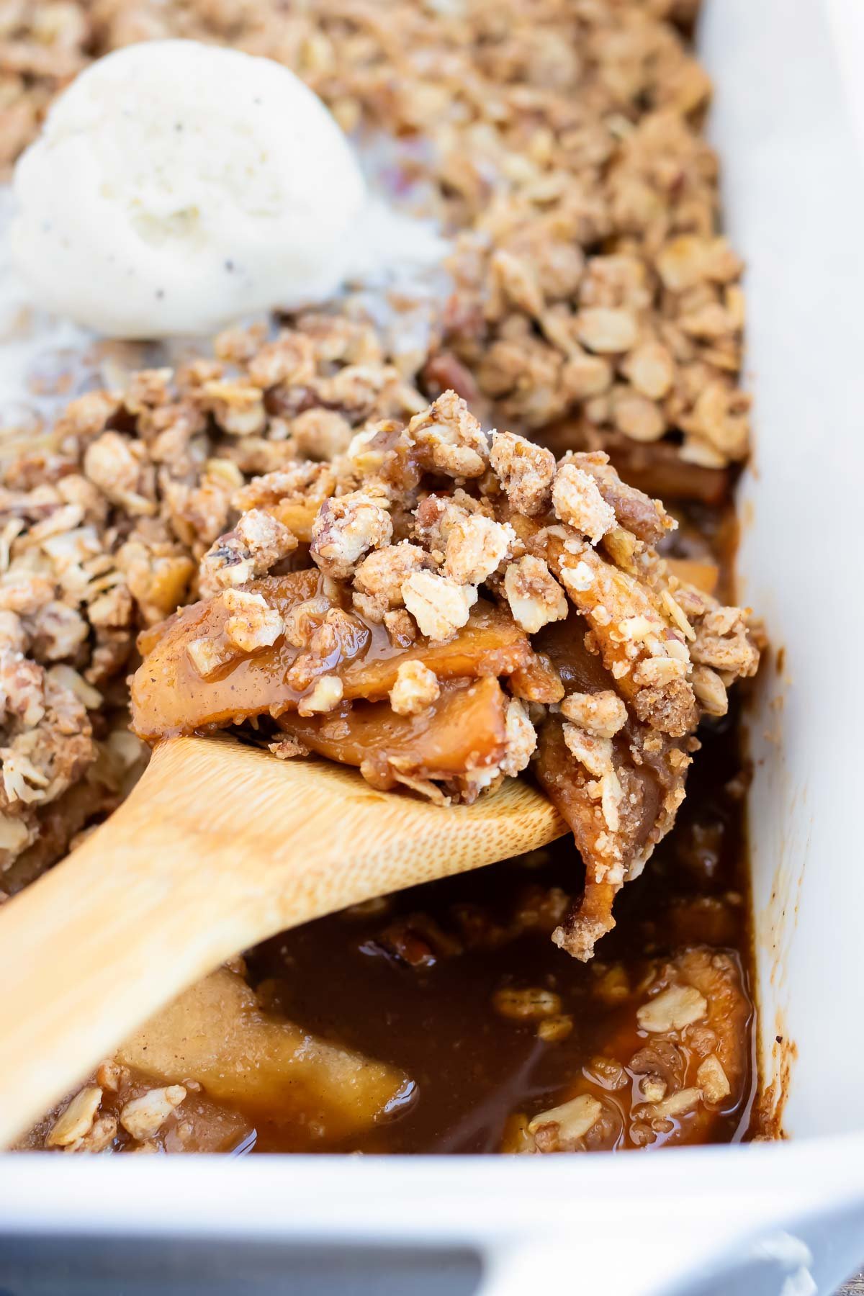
[request] How wide is the scoop of vanilla ice cream at 183,194 from the gripper's point of view? Answer in cm.
[reply] 5.8
[request] Estimate how far from the lens the scoop of vanilla ice cream at 183,194 is. Answer in cm.
[reply] 30.1
